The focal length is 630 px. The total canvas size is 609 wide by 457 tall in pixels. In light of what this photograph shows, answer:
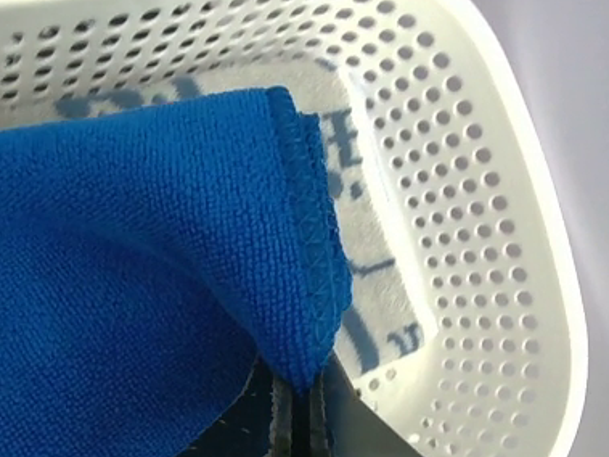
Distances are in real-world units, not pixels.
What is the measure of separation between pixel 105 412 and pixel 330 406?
65 mm

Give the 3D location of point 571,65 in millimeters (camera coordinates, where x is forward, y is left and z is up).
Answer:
(259, -108, 66)

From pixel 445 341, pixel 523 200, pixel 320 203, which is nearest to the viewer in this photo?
pixel 320 203

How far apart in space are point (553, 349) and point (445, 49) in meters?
0.144

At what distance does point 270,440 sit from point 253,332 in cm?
3.5

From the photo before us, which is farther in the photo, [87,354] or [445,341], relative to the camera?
[445,341]

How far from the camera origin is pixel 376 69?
0.286m

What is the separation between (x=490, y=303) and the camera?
0.304 m

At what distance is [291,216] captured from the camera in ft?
0.411

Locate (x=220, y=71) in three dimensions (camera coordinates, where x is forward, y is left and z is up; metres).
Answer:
(0.259, 0.034, 0.063)

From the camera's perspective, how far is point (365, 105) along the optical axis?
0.287 m

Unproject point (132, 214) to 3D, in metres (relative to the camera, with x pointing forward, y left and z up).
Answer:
(0.133, 0.036, 0.003)

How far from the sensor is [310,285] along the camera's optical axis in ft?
0.395

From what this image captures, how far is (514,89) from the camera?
0.274 metres

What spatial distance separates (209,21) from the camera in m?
0.239

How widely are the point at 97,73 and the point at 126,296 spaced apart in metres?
0.117

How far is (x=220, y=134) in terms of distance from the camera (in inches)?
5.30

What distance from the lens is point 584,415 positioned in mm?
312

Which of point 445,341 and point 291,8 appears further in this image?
point 445,341

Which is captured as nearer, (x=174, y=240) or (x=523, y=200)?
(x=174, y=240)

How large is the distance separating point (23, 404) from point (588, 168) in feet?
0.767

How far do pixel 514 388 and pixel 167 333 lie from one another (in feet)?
0.666

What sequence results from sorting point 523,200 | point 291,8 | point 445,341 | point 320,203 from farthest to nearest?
1. point 445,341
2. point 523,200
3. point 291,8
4. point 320,203
